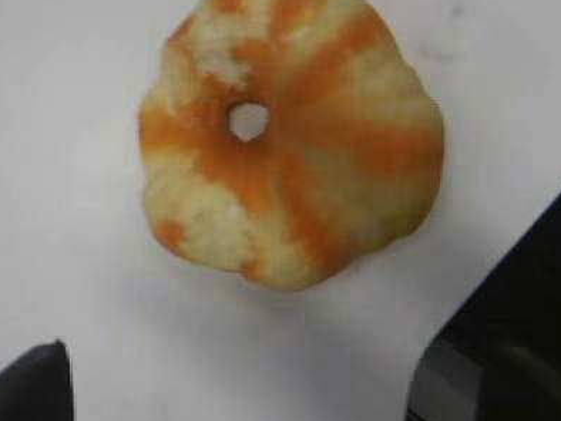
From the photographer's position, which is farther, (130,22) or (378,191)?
(130,22)

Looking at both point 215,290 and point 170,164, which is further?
point 215,290

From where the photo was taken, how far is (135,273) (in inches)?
9.32

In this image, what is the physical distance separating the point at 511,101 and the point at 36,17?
0.167 metres

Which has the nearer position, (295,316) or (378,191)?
(378,191)

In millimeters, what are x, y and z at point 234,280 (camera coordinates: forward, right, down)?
(241, -16, 24)

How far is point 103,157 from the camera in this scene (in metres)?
0.235

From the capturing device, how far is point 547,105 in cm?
25.4

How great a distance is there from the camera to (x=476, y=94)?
25.1 cm

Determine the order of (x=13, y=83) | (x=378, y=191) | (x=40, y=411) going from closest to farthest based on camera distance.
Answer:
(x=40, y=411) → (x=378, y=191) → (x=13, y=83)

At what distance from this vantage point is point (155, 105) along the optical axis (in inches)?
8.44

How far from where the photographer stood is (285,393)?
24.2 cm

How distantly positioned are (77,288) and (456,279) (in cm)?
13.2

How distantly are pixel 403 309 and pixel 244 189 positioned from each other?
3.19 inches

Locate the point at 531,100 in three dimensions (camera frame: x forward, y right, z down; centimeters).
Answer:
(25.4, 8.9, -3.9)

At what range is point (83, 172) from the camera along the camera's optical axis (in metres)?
0.234

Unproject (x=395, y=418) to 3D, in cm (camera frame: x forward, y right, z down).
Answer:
(24.7, 4.0, 7.3)

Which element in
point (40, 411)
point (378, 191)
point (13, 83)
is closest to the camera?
point (40, 411)

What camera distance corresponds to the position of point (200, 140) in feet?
0.700

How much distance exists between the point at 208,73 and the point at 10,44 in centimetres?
7.3

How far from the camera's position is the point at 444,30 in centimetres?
25.0
